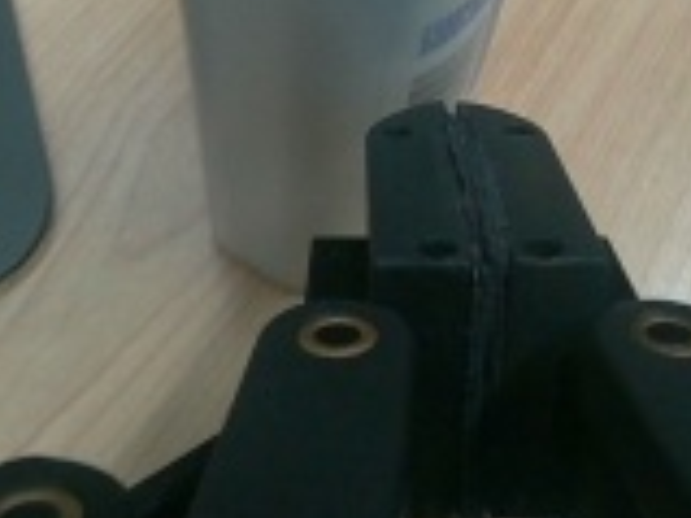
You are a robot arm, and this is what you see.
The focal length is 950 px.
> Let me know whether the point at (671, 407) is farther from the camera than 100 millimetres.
no
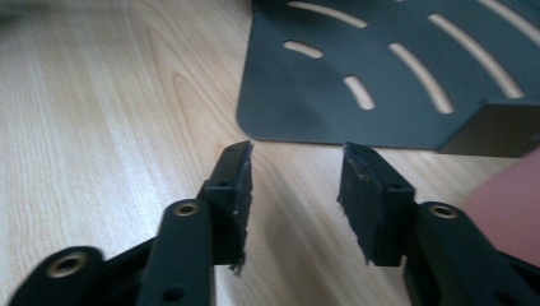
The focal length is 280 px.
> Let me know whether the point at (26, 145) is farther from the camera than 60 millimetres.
yes
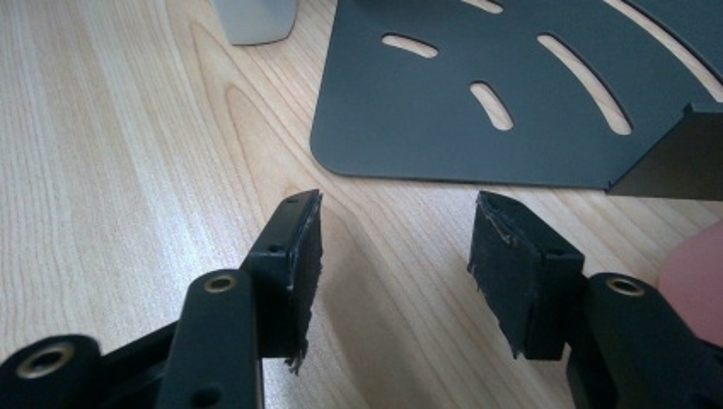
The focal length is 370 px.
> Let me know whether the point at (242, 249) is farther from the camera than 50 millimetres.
yes
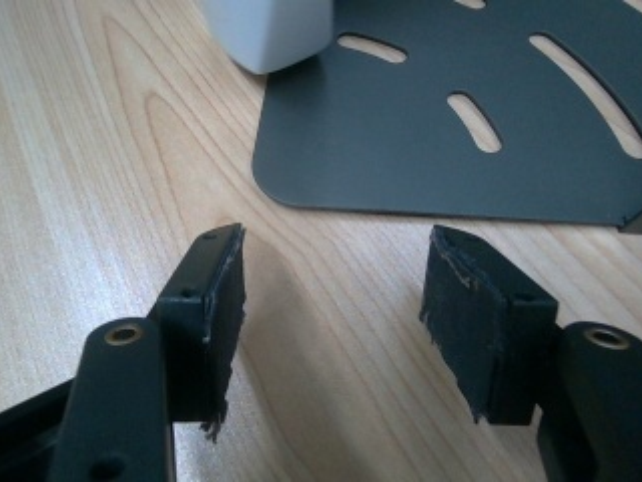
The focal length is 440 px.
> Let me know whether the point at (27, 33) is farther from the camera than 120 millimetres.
yes
